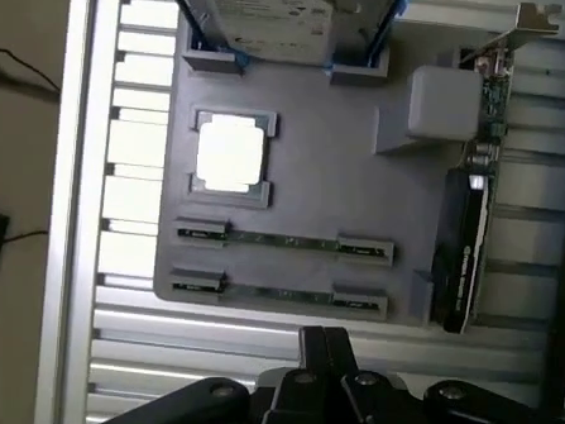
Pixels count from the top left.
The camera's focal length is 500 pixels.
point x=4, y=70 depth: 1219mm.
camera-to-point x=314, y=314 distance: 353mm.
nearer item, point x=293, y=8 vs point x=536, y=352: Point x=293, y=8.
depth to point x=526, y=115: 346mm.
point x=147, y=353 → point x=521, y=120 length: 315mm.
